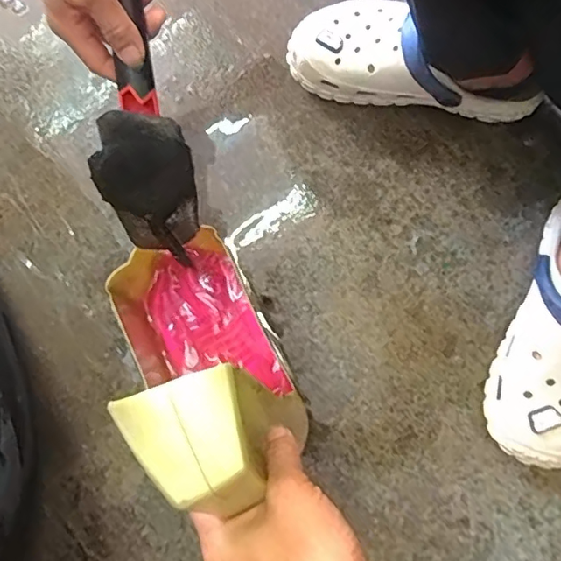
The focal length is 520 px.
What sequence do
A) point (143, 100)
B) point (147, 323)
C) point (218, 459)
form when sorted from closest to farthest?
point (218, 459) < point (143, 100) < point (147, 323)

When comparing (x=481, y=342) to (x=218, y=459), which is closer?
(x=218, y=459)

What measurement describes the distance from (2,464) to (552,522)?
19.36 inches

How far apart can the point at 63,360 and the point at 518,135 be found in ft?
1.810

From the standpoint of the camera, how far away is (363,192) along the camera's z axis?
0.565m

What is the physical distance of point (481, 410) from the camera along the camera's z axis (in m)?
0.547

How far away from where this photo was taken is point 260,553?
30.9 cm

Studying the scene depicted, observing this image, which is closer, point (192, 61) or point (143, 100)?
point (143, 100)

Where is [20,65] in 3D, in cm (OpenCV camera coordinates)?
(-30.4, -25.1, 57.4)

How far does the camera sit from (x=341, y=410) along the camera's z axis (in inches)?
21.72

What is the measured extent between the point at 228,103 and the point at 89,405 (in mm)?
353

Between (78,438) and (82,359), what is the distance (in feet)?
0.253

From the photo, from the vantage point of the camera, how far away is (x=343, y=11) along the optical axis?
53.4 centimetres

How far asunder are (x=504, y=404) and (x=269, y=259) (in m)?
0.266

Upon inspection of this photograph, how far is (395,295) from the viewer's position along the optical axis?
55.9 cm

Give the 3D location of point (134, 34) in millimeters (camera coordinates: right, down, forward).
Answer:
(-112, -188, 374)

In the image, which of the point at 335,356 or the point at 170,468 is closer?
the point at 170,468

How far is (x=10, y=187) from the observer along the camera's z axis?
568mm

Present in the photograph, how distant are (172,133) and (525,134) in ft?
1.318

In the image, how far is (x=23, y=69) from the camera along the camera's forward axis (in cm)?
57.3

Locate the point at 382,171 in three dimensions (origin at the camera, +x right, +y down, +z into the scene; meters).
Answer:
(0.114, -0.122, 0.570)

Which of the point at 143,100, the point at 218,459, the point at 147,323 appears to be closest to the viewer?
the point at 218,459

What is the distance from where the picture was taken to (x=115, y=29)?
0.365 m
